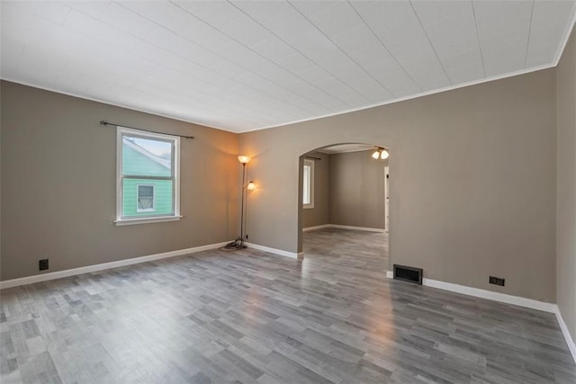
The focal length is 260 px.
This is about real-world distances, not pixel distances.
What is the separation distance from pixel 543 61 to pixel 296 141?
11.5 ft

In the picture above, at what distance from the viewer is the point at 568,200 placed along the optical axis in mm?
2324

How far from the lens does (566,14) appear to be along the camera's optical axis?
6.59ft

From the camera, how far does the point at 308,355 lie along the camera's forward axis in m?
2.08

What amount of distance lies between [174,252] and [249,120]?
2.97 meters

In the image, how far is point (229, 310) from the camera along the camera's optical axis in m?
2.85

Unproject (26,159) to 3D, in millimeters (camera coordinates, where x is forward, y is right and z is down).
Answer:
(3529, -3523, -437)

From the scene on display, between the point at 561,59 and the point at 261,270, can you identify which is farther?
the point at 261,270

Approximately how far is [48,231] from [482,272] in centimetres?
583

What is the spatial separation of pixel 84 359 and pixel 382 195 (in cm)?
795

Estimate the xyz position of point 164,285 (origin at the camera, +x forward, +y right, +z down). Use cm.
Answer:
(358, -169, 128)

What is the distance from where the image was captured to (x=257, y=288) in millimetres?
3523

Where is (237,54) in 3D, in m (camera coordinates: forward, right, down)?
(2.62, -0.51, -1.38)

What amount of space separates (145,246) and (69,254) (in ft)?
3.50

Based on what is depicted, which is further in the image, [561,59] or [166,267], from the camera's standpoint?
[166,267]

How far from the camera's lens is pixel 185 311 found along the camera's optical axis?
282 cm

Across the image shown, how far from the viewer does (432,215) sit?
360 cm

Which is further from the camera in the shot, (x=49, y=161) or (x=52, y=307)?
(x=49, y=161)

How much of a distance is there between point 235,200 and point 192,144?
5.25 feet

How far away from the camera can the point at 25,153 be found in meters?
3.52

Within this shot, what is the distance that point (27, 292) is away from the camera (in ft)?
10.7
